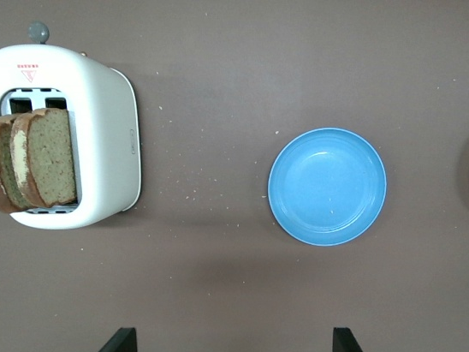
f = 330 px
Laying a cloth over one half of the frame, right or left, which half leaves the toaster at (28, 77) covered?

left

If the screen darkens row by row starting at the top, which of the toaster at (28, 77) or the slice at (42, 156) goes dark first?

the toaster

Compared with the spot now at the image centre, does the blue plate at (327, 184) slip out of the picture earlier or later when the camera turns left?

earlier

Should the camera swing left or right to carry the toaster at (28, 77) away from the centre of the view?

right

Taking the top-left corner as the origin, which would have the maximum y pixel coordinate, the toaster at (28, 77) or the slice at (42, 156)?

the slice

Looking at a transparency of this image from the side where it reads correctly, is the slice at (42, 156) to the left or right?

left

